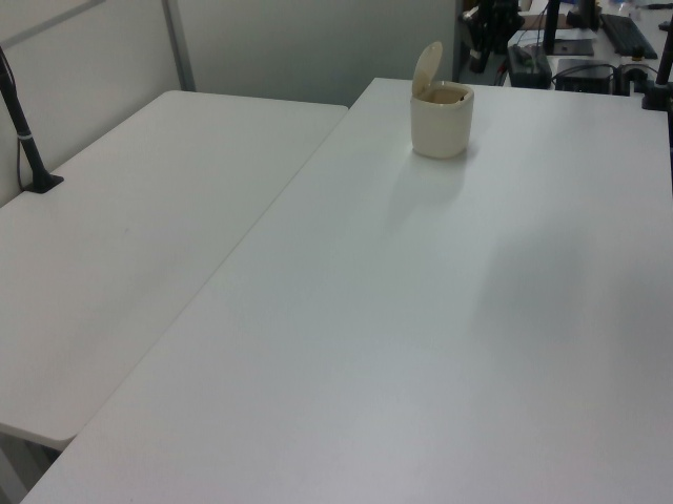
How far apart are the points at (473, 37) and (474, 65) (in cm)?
5.8
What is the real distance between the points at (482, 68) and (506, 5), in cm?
10.5
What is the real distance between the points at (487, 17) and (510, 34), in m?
0.069
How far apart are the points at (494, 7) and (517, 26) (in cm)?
7.1
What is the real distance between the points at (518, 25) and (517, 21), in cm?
0.8
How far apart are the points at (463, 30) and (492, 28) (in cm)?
4.7
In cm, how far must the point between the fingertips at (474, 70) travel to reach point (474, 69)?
1.3
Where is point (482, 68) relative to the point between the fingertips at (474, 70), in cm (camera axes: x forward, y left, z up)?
-1.0, -1.0, 0.1
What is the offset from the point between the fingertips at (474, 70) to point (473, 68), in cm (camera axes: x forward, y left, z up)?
-1.5, 0.5, -0.1
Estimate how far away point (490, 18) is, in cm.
100.9
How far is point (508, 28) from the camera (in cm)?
105.6
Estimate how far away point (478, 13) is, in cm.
100.0
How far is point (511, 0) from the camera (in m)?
0.979
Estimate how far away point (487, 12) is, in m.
1.003
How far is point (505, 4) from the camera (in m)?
1.013
